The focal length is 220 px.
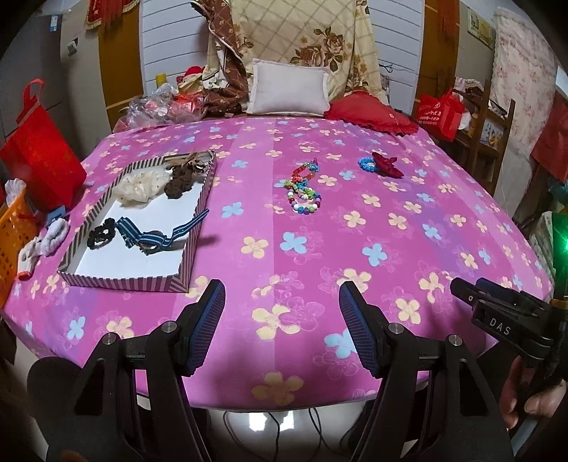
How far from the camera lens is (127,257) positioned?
26.4 centimetres

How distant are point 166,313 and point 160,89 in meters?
1.146

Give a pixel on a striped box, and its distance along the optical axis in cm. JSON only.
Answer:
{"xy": [194, 245], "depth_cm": 27.2}

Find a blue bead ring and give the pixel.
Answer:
[366,164]

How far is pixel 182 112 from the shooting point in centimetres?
82.4

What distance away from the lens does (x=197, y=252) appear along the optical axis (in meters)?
0.281

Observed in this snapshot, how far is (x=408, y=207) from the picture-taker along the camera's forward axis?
37.2 cm

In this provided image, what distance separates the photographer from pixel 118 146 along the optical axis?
0.581m

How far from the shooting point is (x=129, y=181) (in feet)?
1.191

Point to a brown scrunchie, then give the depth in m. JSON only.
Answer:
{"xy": [179, 181], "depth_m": 0.369}

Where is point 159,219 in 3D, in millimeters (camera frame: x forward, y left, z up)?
(325, 202, 22)

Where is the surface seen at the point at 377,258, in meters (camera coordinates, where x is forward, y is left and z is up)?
(0.280, -0.134, -0.037)

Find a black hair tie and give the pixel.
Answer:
[102,235]

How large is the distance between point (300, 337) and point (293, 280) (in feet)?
0.235

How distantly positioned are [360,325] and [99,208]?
0.450 meters

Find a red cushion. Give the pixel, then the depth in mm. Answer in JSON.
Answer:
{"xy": [371, 114], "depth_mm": 762}

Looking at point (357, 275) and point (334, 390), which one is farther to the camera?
point (357, 275)

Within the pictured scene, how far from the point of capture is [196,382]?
161 millimetres

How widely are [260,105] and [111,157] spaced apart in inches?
27.81

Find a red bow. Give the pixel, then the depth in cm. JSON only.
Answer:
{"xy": [387, 165], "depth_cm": 44.8}

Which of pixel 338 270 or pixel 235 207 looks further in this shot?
pixel 235 207

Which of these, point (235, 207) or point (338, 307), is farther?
point (235, 207)

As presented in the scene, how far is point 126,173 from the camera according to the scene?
0.404 m
